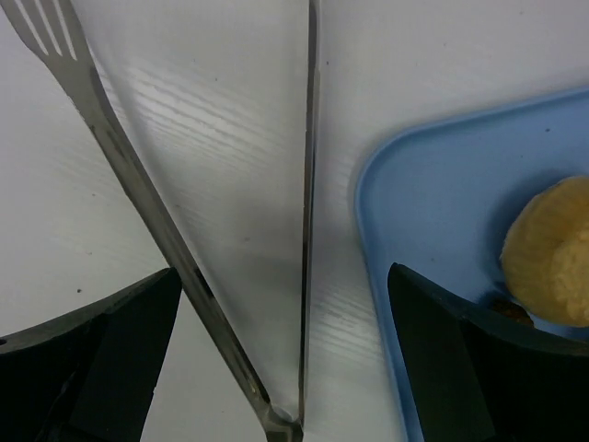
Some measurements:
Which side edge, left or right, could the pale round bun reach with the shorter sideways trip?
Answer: right
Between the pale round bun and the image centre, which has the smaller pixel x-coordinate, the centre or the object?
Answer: the centre
